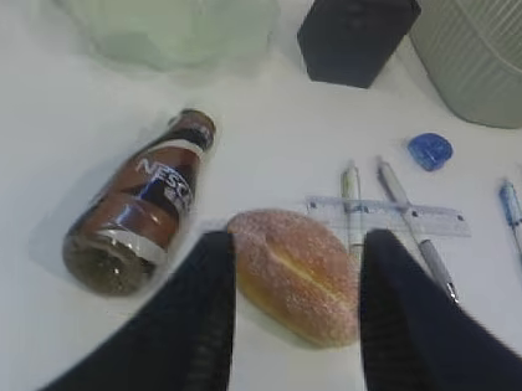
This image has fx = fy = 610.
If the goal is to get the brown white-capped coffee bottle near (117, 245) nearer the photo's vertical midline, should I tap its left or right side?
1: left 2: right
1
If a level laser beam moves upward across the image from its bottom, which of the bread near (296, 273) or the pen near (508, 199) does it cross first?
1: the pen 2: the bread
2
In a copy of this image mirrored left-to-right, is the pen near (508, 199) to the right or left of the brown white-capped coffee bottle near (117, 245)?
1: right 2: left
2
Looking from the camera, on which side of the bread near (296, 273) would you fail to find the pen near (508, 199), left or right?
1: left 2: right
1
